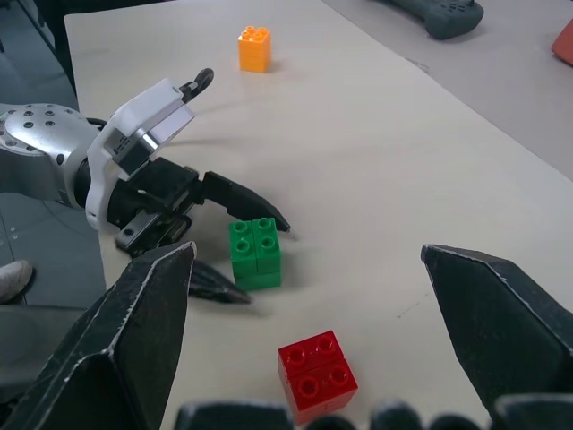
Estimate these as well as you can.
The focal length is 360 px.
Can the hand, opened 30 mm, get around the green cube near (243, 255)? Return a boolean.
true

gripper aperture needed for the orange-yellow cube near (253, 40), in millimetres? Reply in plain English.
39 mm wide.

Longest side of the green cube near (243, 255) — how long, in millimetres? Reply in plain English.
I'd put the green cube near (243, 255) at 35 mm.

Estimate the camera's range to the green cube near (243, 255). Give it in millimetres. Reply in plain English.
I'd estimate 218 mm.

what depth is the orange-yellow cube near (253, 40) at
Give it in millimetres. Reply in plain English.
Close to 404 mm.

